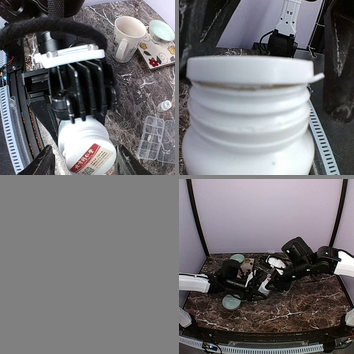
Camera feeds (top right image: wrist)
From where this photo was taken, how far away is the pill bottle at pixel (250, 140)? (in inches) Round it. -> about 2in
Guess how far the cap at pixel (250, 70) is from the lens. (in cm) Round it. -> about 4cm
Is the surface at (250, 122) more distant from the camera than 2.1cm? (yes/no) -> yes
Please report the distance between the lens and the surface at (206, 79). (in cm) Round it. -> about 4cm
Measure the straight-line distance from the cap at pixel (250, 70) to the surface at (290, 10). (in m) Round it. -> about 0.40m
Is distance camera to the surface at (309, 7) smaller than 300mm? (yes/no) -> no
